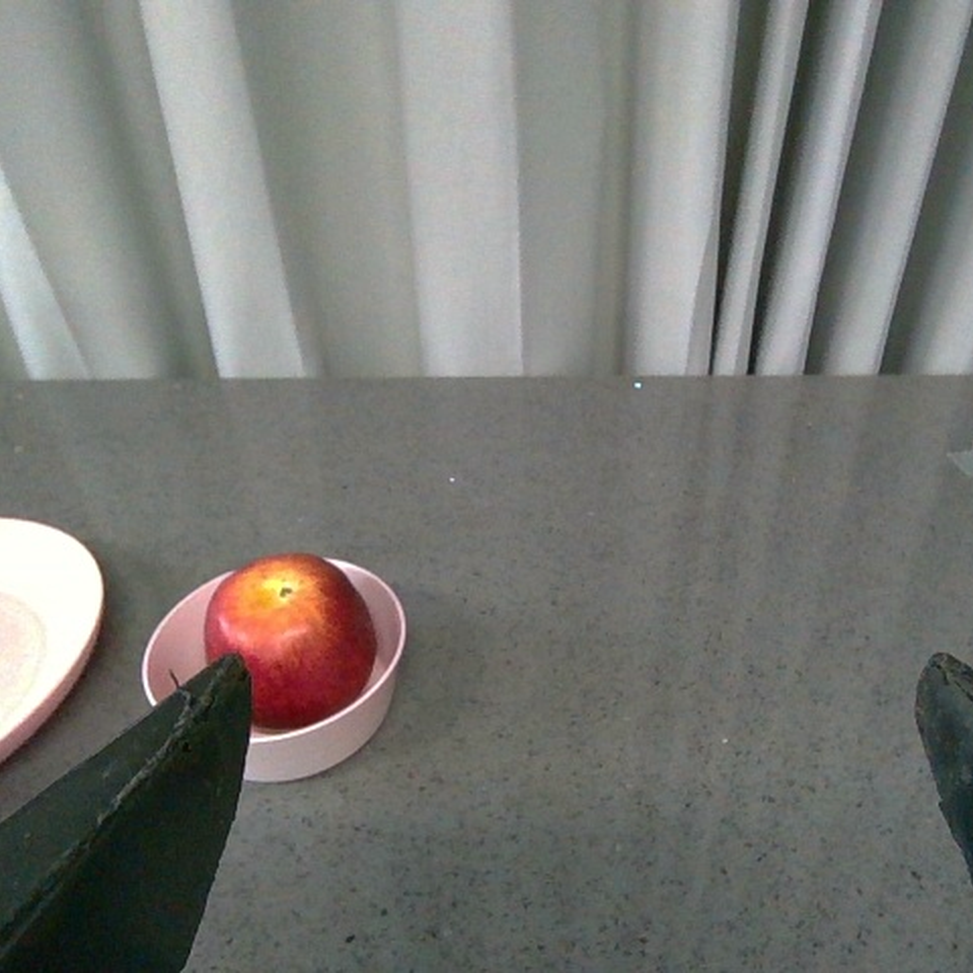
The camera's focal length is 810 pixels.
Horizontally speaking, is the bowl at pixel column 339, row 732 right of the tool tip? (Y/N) N
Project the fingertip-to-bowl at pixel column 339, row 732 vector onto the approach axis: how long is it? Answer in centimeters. 18.2
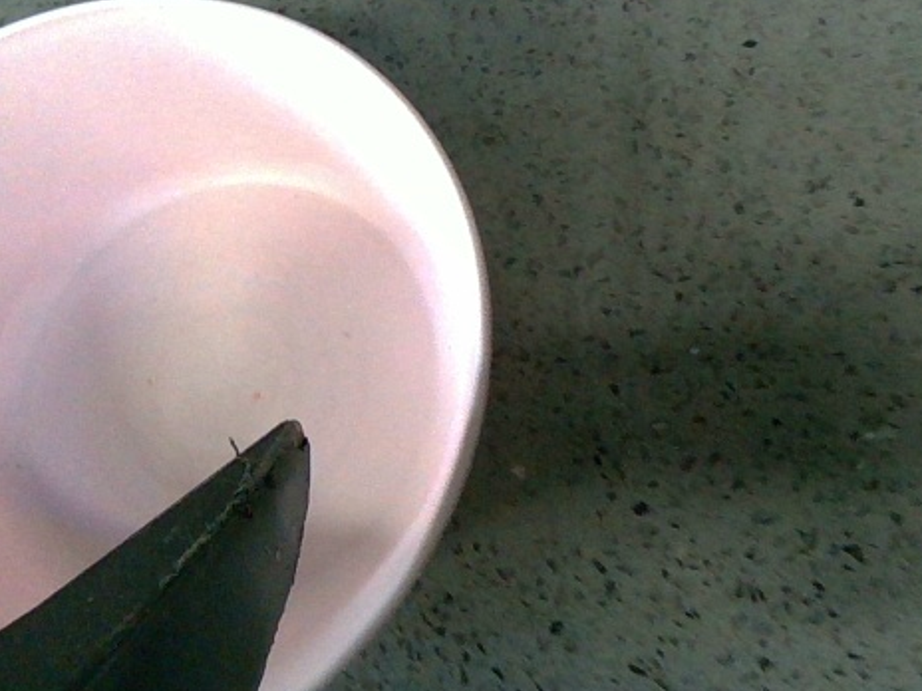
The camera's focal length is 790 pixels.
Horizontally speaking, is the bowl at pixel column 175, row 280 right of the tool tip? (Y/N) N
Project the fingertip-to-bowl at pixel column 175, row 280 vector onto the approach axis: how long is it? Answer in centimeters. 6.3
